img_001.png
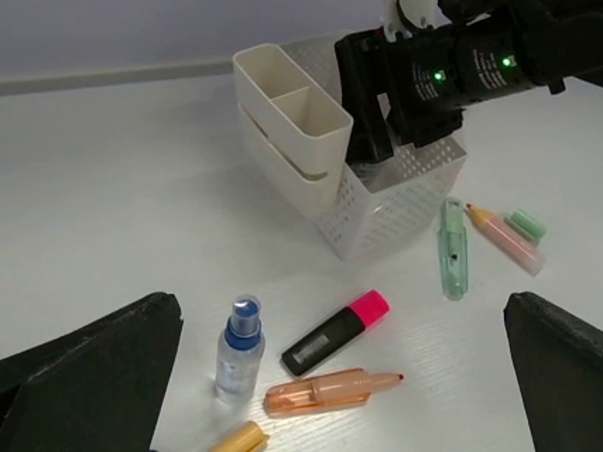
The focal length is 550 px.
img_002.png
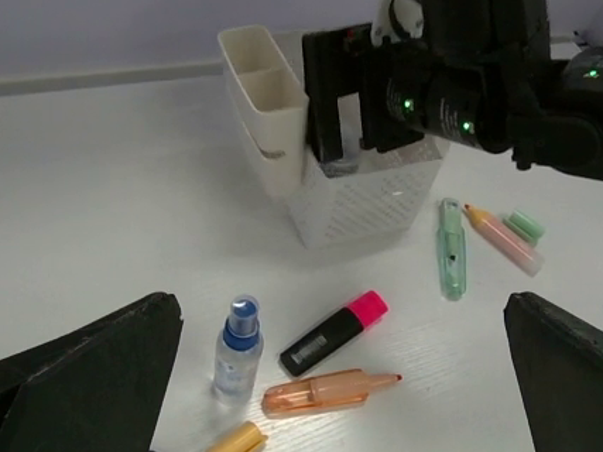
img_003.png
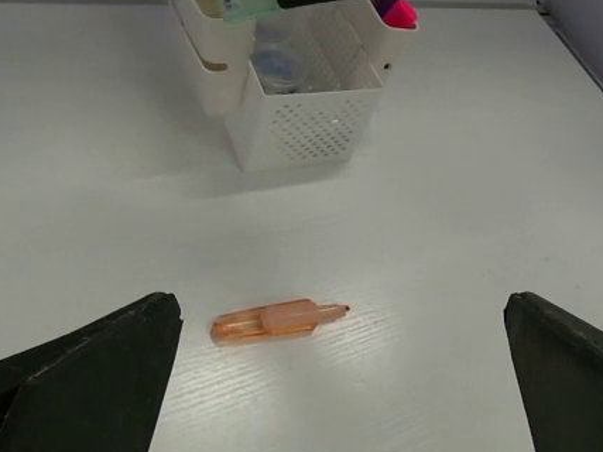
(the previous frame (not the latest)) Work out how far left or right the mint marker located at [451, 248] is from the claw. To line the gripper up with the mint marker located at [451, 248], it needs to move 96 mm to the right.
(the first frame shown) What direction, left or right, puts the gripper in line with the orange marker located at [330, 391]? With the gripper as reference, the orange marker located at [330, 391] sits to the left.
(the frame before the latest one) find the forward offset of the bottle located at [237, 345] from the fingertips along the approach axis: The forward distance from the fingertips along the gripper's pointing direction to the bottle located at [237, 345] is 90 mm.
